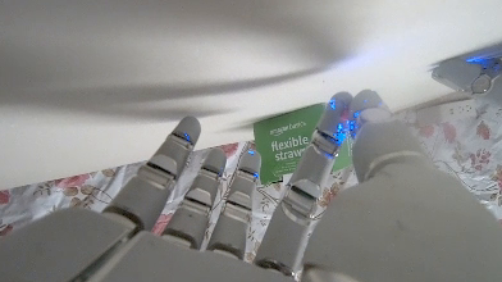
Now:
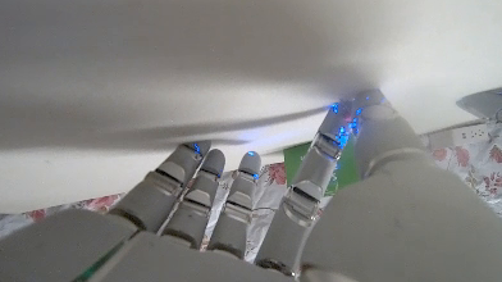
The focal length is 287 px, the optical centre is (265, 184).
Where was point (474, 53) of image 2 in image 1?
out of view
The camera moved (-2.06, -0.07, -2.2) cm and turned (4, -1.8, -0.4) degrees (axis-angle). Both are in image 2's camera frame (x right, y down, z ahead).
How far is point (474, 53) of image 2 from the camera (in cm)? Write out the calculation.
Same point in image 1: out of view, so can't triangulate
Depth by eye ≈ 13.2 cm
